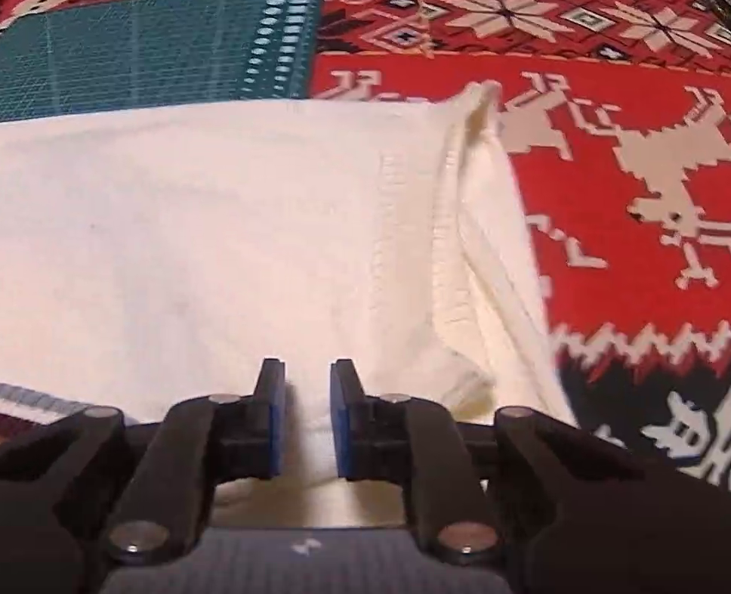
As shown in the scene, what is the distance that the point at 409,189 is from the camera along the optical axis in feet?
0.73

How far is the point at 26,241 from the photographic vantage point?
0.21 metres

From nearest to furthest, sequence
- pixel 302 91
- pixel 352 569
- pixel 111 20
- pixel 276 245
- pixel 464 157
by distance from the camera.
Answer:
pixel 352 569 → pixel 276 245 → pixel 464 157 → pixel 302 91 → pixel 111 20

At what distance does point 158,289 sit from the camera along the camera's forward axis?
199 mm

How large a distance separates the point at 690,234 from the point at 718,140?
8.9cm

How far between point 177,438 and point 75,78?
1.107 ft

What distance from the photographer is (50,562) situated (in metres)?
0.05

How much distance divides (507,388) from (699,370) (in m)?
0.09

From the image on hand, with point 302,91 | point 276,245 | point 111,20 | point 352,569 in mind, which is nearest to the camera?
point 352,569

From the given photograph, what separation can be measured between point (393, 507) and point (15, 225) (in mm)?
203

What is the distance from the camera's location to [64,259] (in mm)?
207

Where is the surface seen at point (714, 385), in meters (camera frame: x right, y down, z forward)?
(0.132, 0.036, 0.180)

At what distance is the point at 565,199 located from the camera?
23.8 cm

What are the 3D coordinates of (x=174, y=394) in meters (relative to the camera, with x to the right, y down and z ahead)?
(-0.062, 0.033, 0.174)

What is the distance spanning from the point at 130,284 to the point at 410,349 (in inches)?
4.28

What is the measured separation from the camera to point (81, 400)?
0.566 feet

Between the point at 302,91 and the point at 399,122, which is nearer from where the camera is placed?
the point at 399,122

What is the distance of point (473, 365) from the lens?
158mm

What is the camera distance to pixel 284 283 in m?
0.20

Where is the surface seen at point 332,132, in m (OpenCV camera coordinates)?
(-0.014, -0.075, 0.248)

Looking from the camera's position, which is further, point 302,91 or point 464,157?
point 302,91

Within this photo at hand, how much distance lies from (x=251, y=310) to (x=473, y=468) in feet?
0.43

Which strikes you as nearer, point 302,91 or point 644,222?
point 644,222
